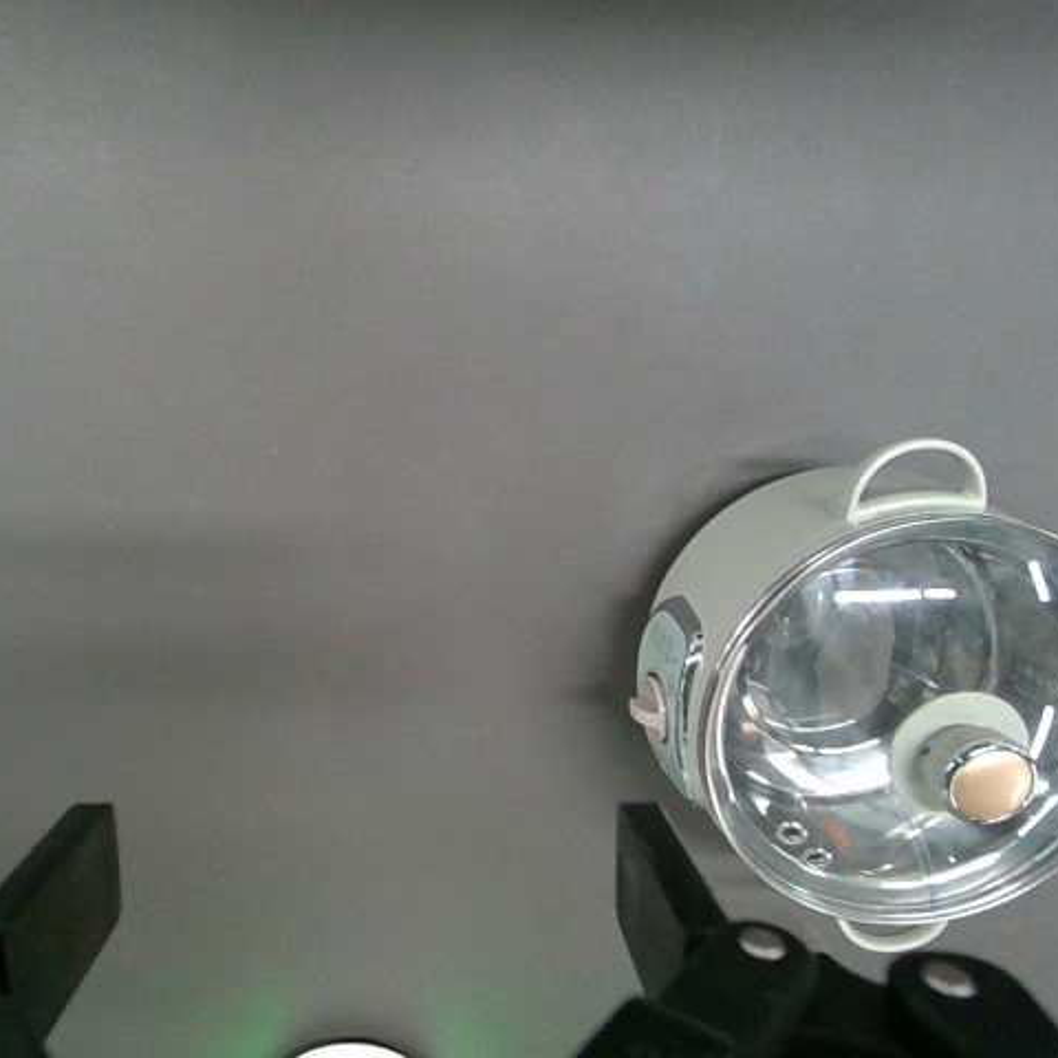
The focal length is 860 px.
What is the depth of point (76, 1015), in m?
0.669
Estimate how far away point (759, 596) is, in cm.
44.7
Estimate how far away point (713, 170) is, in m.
0.509
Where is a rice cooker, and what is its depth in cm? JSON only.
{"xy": [873, 677], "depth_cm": 54.9}
